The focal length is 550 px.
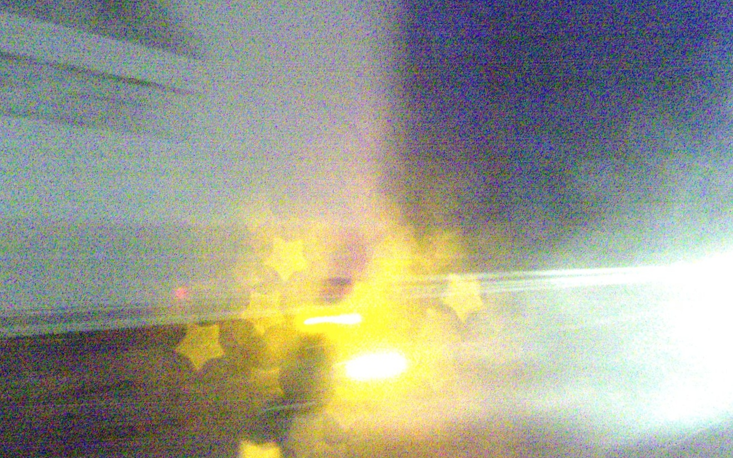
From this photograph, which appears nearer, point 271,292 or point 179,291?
point 179,291

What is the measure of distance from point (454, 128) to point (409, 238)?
14.6 metres

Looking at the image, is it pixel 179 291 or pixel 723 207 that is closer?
pixel 179 291

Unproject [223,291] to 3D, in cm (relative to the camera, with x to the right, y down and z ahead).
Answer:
(-84, 35, 326)

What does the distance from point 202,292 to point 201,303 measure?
61 mm

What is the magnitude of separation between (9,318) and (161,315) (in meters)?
0.67

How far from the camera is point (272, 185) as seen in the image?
3.56m

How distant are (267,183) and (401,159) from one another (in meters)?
33.4

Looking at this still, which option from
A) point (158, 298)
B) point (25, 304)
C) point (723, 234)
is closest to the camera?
point (25, 304)

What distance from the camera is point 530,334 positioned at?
905 cm

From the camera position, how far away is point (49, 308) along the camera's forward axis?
270 cm

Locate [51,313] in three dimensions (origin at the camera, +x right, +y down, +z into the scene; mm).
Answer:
(-1506, 387, 2699)

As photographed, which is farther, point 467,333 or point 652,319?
point 652,319

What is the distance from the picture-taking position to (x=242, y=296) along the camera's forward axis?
10.9ft

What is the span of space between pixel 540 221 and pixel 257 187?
35717 millimetres

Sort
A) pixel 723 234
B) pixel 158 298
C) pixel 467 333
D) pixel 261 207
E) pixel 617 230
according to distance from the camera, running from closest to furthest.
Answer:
pixel 158 298 < pixel 261 207 < pixel 467 333 < pixel 723 234 < pixel 617 230

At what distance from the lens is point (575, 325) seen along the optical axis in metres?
10.3

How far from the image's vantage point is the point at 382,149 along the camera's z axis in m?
39.9

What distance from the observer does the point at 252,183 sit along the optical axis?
348 centimetres

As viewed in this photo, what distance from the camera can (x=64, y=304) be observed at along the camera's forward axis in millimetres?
2738

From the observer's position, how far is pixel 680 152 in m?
58.3

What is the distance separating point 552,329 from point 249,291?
7602 mm

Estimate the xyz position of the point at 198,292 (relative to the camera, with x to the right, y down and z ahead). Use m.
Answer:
(-0.95, 0.35, 3.15)
